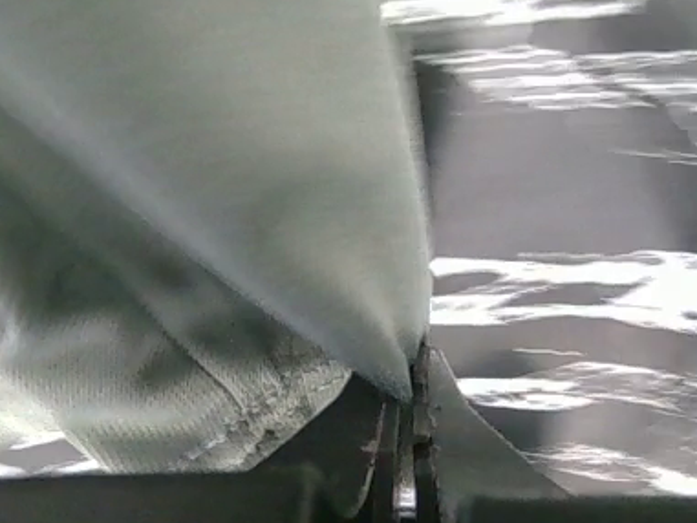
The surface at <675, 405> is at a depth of 20.4 cm.
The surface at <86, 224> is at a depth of 12.7 cm.
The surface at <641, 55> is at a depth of 9.8 cm.
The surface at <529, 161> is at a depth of 11.6 cm.
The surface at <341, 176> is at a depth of 11.6 cm.
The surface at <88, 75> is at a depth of 10.1 cm.
